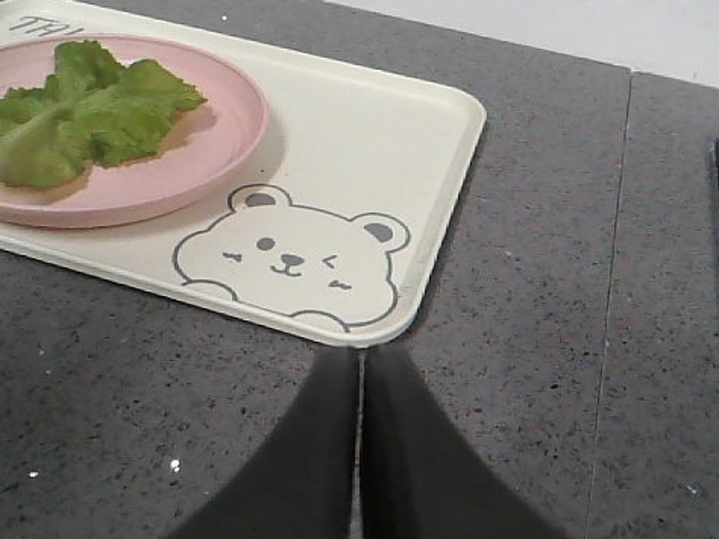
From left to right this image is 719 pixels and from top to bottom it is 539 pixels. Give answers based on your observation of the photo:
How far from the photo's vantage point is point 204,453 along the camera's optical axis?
0.299 meters

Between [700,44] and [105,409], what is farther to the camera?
[700,44]

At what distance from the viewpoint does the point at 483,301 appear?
15.14 inches

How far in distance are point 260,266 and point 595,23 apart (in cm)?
40.6

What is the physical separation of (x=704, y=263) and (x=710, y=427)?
0.127 m

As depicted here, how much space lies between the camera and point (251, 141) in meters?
0.432

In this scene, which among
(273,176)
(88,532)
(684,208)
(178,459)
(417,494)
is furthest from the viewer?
(684,208)

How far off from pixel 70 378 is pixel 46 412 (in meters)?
0.018

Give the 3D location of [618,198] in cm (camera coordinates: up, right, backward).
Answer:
(4.6, 16.5, -47.9)

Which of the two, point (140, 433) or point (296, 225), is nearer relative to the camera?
point (140, 433)

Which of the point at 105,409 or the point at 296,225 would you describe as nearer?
the point at 105,409

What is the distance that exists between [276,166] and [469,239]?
12.5 cm

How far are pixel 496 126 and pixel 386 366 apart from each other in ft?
1.477

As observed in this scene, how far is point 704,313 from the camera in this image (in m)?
0.400

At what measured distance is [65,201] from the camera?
395mm

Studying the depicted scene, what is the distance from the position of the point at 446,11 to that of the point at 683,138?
234mm

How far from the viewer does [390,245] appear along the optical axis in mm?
408

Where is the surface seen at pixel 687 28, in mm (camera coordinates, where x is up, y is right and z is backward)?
(198, 269, -606)

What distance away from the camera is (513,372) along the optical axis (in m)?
0.349

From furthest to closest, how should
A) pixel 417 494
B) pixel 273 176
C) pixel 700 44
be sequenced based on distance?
pixel 700 44, pixel 273 176, pixel 417 494

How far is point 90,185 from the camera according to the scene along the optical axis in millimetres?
407

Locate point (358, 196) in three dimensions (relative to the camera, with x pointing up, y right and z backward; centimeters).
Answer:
(4.3, -0.1, -44.0)

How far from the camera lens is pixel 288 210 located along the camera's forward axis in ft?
1.381
